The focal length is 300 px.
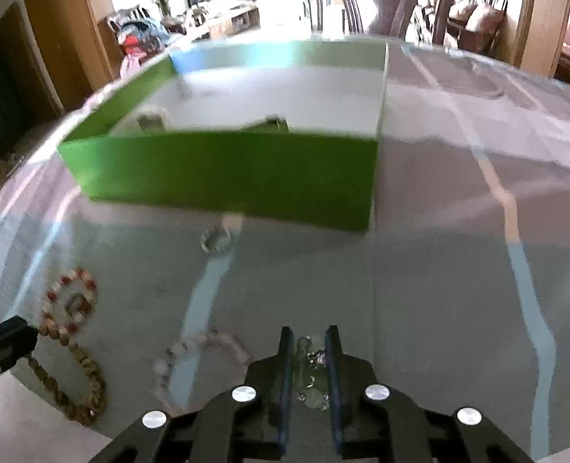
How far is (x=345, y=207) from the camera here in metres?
0.180

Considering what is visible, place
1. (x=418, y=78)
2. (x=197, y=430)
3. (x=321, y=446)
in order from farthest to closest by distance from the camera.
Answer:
1. (x=418, y=78)
2. (x=321, y=446)
3. (x=197, y=430)

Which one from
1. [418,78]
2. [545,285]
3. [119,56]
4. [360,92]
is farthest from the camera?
[119,56]

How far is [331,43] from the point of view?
275 millimetres

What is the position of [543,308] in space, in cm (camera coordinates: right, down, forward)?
(16.9, 4.6, 13.7)

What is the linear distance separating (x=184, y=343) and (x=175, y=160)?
11.6cm

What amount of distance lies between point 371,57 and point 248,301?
27.4cm

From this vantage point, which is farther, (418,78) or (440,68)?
(440,68)

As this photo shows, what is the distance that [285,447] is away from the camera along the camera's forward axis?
0.198ft

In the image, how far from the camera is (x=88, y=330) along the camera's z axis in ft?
0.557

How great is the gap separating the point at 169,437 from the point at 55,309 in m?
0.202

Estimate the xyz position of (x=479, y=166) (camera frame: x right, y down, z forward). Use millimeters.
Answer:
(176, -64, 229)

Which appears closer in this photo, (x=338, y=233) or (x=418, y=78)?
(x=338, y=233)

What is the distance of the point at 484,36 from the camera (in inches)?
63.32

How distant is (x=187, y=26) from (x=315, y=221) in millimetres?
3635

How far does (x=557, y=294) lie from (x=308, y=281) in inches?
7.00

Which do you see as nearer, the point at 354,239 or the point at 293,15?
the point at 354,239

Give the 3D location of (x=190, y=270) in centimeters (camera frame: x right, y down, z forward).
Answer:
(-6.3, 2.5, 19.2)

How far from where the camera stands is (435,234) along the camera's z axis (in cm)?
18.6

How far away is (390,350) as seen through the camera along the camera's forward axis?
142 millimetres

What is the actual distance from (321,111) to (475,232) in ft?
0.647

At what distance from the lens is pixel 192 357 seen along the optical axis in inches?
6.04

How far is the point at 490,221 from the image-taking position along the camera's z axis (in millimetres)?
187
